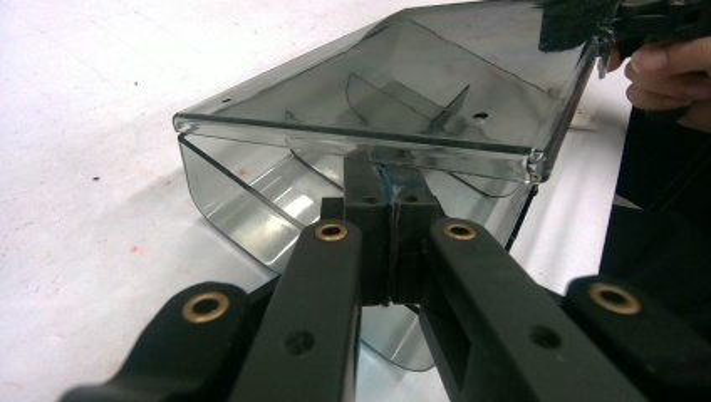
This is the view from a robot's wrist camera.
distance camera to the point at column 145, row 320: 13.4 cm
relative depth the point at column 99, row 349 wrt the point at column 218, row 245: -3.5 cm
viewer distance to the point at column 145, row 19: 25.7 cm
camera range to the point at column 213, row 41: 25.8 cm
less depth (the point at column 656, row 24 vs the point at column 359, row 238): the point at column 359, row 238
